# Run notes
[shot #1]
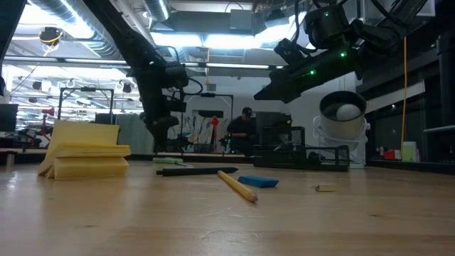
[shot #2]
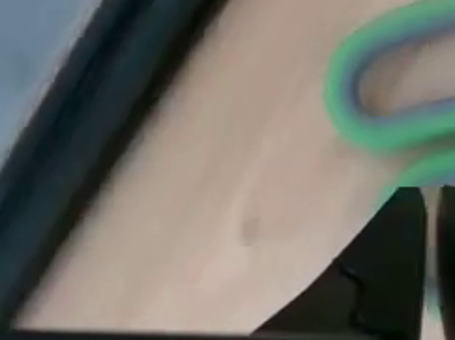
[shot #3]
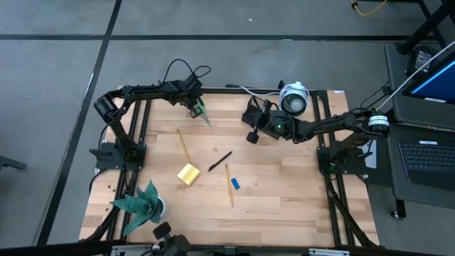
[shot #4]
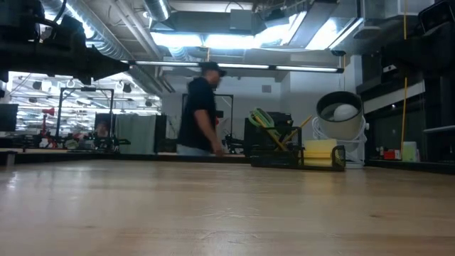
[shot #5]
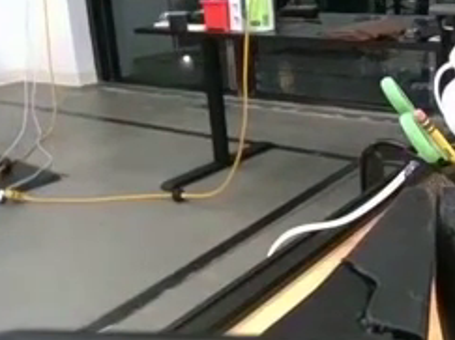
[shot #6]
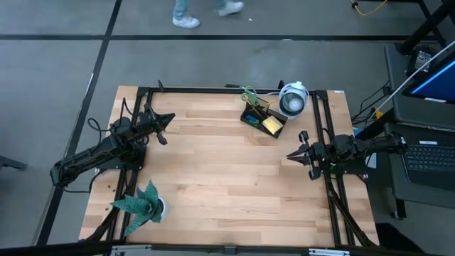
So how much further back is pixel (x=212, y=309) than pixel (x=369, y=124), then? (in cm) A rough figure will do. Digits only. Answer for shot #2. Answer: 3
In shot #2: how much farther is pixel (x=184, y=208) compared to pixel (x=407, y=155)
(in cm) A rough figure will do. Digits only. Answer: 3
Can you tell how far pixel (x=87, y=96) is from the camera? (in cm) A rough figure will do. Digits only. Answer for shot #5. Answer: 496
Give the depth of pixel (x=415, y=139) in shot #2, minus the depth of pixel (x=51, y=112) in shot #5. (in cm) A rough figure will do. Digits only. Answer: -446
